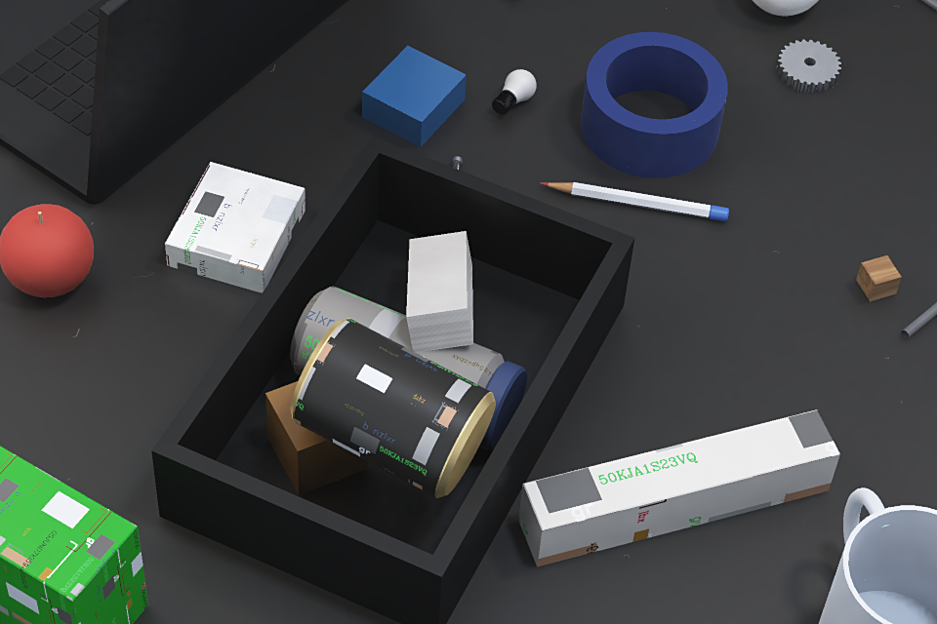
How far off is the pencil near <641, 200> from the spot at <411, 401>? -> approximately 0.33 m
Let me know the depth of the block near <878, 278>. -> approximately 1.52 m
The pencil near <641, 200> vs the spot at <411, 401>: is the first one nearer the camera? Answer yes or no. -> no
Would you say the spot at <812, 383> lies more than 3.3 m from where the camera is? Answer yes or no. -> no
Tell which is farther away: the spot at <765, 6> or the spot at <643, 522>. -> the spot at <765, 6>
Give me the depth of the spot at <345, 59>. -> approximately 1.66 m
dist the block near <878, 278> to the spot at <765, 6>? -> approximately 0.28 m
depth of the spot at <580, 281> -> approximately 1.50 m
